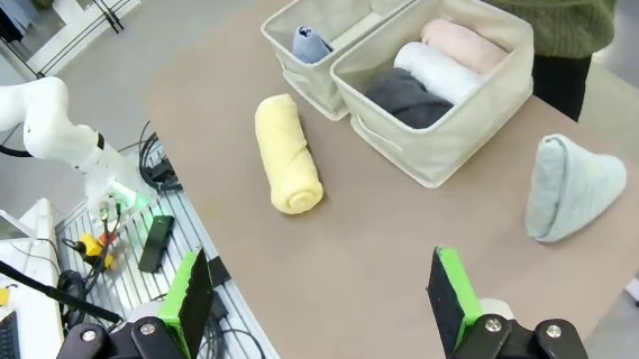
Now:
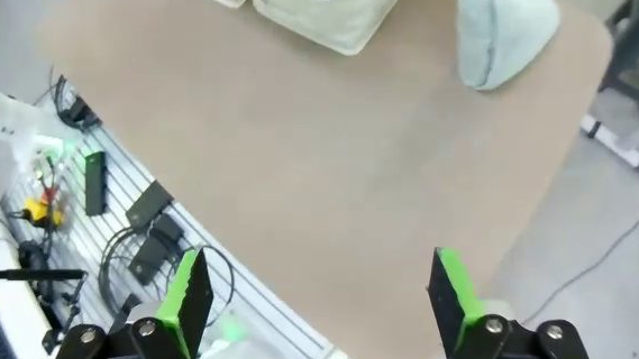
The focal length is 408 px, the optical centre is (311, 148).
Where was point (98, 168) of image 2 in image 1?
[163, 231]
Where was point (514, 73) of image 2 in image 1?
[576, 230]
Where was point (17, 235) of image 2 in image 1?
[63, 262]
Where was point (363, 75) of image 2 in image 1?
[437, 209]
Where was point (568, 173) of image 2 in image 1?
[611, 338]
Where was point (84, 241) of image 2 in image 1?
[128, 291]
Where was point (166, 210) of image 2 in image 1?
[218, 288]
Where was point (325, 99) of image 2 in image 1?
[397, 224]
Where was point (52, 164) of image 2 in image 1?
[119, 211]
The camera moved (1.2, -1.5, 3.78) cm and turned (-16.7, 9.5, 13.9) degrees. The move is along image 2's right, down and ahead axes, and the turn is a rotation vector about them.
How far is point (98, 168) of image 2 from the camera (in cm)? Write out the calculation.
Same point in image 1: (163, 231)
Lens distortion: too large to triangulate
Depth by eye ≈ 87.0 cm
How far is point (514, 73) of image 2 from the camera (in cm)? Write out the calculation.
Same point in image 1: (576, 230)
Lens distortion: too large to triangulate
Depth by eye ≈ 48.3 cm
